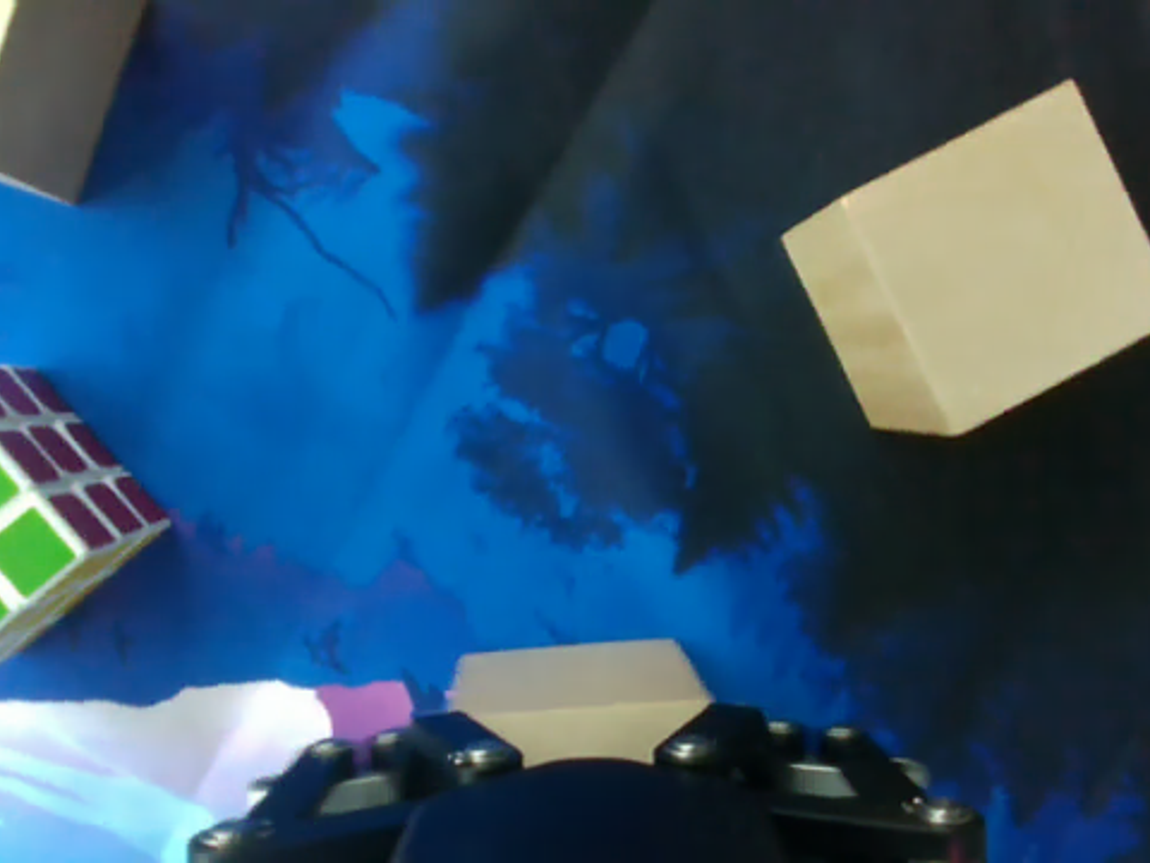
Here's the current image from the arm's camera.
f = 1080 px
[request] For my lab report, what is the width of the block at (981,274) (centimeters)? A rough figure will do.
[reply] About 8 centimeters
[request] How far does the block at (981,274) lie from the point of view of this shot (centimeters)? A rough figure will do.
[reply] About 24 centimeters
